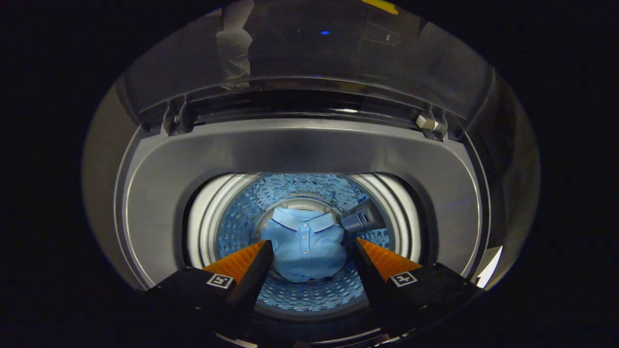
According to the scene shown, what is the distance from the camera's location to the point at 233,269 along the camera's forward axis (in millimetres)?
87

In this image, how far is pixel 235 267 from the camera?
9.1 cm

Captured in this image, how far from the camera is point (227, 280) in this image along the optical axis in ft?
0.21

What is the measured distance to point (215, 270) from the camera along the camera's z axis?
0.08m

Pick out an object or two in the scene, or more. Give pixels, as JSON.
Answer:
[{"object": "white ribbed band", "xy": [205, 222]}, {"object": "lid", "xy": [309, 49]}, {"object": "polo shirt", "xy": [303, 244]}]

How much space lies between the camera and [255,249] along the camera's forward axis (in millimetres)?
129

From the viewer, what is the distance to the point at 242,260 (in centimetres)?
10.5
